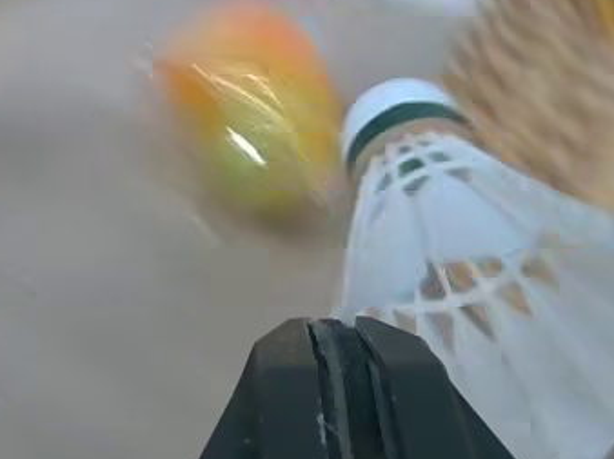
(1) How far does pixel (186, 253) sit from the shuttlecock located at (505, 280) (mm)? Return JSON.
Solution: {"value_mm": 129}
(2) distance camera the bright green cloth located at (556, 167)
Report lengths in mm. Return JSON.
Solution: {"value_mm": null}
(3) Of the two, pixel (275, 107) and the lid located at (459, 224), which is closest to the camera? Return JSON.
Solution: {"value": null}
